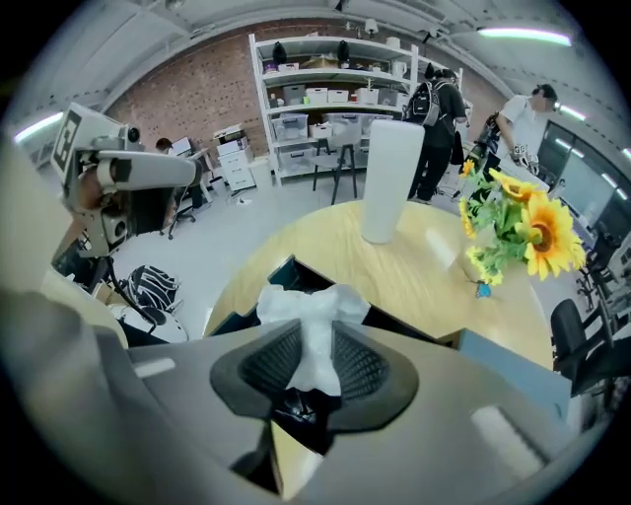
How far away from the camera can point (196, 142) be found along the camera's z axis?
1.764m

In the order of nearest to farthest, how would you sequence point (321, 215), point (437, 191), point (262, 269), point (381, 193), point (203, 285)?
1. point (381, 193)
2. point (262, 269)
3. point (321, 215)
4. point (203, 285)
5. point (437, 191)

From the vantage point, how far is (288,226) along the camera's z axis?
0.292 metres

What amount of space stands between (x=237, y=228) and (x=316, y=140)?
149.9 centimetres

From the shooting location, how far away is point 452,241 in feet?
0.777

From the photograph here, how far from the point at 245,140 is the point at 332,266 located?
264.2 centimetres

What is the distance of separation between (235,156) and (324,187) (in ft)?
4.512

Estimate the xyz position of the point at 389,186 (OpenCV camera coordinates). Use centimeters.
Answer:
(8.9, -7.9, 16.8)

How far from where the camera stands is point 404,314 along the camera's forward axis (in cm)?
16.6

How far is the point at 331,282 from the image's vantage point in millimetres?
155

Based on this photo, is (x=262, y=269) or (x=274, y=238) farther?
(x=274, y=238)

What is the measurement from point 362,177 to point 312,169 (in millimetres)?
752

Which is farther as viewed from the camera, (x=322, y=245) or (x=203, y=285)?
(x=203, y=285)

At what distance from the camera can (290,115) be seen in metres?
1.424

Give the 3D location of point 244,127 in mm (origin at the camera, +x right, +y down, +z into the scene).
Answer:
(-1219, -1987, 1873)

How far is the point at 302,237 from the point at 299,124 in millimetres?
1949

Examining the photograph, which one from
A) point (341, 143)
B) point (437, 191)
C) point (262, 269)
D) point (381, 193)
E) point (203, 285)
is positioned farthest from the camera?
point (437, 191)

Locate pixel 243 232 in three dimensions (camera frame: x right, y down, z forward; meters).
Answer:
(-0.837, -0.193, 1.535)

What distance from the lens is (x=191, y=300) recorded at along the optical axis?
105.0 cm

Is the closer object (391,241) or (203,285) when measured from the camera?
(391,241)

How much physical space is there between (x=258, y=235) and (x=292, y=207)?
0.521m

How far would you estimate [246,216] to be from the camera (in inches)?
67.36

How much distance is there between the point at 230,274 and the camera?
1206 millimetres
